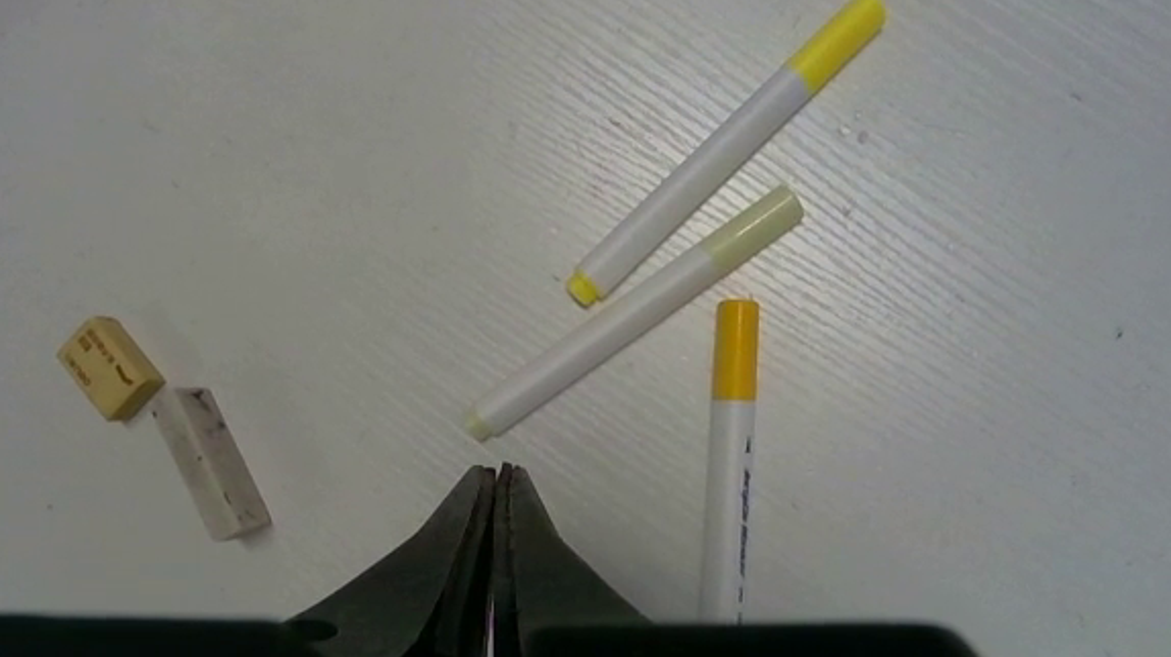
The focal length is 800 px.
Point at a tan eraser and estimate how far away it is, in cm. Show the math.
Pixel: (109, 366)
Opposite edges: (79, 329), (142, 409)
Apparent span = sqrt((142 - 79)^2 + (409 - 329)^2) = 102 px
Real span ≈ 3.6 cm
Distance = focal length * real span / apparent span = 800 * 3.6 / 102 = 28.2 cm
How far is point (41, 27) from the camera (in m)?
0.30
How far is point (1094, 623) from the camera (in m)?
0.23
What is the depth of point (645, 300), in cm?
24.6
